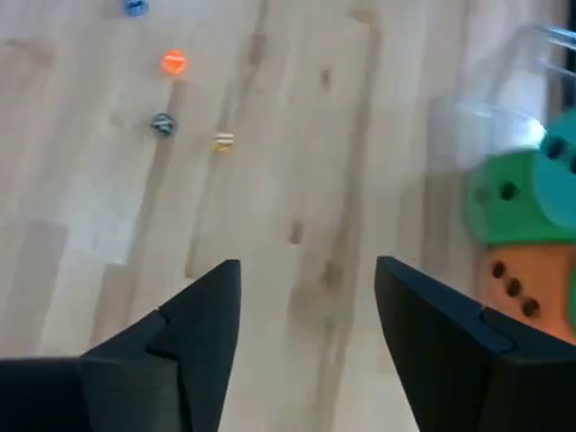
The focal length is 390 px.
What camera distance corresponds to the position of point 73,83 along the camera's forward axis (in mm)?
291

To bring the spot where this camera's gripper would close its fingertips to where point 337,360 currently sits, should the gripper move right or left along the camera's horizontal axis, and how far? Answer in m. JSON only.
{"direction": "right", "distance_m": 0.034}

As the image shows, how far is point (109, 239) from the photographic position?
0.286 meters

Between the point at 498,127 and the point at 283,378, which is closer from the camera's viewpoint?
the point at 283,378

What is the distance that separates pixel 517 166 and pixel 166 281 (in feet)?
0.973

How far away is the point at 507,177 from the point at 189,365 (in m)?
0.341

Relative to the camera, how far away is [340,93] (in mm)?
360

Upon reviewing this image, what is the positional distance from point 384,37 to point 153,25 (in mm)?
215

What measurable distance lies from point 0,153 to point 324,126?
252mm

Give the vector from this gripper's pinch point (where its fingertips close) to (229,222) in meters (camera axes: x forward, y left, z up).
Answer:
(0.206, 0.054, 0.013)

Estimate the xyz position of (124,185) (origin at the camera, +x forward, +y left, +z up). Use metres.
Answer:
(0.294, 0.124, 0.023)

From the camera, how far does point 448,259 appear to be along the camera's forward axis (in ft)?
1.229

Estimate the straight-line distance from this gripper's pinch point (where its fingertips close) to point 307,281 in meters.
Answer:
0.223

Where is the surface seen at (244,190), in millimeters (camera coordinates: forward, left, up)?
(322, 36, 21)

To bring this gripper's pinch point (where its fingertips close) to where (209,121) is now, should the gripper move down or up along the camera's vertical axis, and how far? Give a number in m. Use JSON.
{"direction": "up", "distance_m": 0.096}

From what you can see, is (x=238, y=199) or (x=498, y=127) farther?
(x=498, y=127)

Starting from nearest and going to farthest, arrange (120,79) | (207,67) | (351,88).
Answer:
(120,79) < (207,67) < (351,88)

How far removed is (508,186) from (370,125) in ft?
0.422

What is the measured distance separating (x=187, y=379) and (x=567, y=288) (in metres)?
0.329

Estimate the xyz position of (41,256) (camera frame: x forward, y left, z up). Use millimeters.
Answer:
(271, 175, -28)

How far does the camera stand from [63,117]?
0.937ft

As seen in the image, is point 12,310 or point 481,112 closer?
point 12,310

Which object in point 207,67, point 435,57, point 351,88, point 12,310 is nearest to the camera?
point 12,310

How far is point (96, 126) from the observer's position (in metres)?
0.292

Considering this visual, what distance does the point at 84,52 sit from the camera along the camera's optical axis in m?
0.295

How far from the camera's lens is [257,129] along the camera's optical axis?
33.1 centimetres

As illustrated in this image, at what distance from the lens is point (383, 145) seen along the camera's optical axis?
367 millimetres
